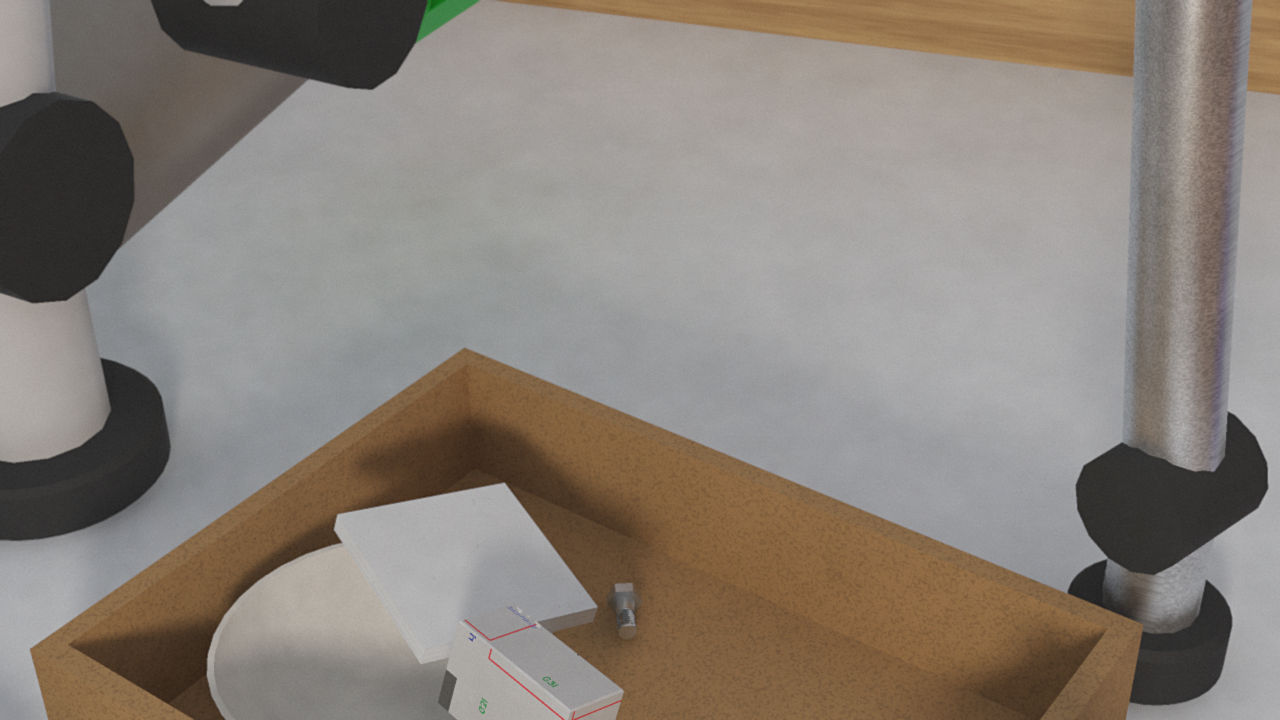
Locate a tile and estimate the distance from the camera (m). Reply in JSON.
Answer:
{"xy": [460, 565], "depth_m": 0.859}

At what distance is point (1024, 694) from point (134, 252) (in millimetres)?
700

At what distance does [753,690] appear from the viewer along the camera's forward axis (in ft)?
2.936

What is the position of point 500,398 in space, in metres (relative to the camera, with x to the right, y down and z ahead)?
(-0.076, 0.021, 1.005)

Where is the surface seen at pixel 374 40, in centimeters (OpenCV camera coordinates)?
(-14.8, -17.8, 102.0)

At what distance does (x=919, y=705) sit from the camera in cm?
88.5

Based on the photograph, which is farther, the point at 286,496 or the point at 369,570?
the point at 286,496

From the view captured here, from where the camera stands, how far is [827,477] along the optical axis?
1042mm

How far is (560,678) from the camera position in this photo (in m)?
0.762

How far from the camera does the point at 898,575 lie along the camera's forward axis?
34.87 inches

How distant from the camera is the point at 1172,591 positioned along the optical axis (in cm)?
86.4

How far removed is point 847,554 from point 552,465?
0.187m

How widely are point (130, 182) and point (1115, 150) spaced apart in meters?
0.747

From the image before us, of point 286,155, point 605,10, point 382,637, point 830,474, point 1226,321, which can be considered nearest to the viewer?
point 1226,321

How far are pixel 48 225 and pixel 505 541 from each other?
0.933 ft

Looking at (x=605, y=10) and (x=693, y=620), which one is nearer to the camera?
(x=693, y=620)

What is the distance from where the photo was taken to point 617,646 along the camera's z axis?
3.026 ft

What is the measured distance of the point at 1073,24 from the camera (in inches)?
57.96
